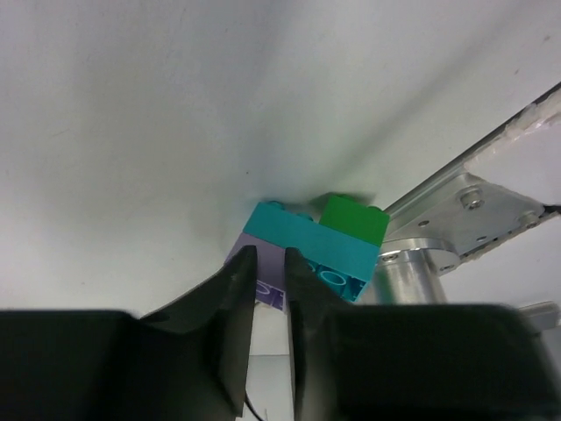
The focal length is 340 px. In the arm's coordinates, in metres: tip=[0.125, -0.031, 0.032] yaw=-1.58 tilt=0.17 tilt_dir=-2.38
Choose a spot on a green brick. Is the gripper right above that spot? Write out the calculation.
Green brick: at (347, 217)
Spot straight below the gripper: (268, 245)
Error right in the image ≈ 0.040 m
Error up in the image ≈ -0.007 m (as if seen from straight overhead; perspective puts the point's pixel above the landing spot)
Image right, in the arm's axes = (cos(yaw), sin(yaw)) = (cos(-1.58), sin(-1.58)) = (-0.009, -1.000)
Image up, in the arm's axes = (-sin(yaw), cos(yaw)) = (1.000, -0.009)
Move = error right · image right + error up · image up = 0.040 · (-0.009, -1.000) + (-0.007) · (1.000, -0.009) = (-0.007, -0.040) m
Goal = tip + move = (0.125, -0.031) + (-0.007, -0.040) = (0.118, -0.071) m
Length of the move = √((-0.007)² + (-0.040)²) = 0.041 m
Lined up (within 0.02 m)? 0.041 ≥ 0.02, so no
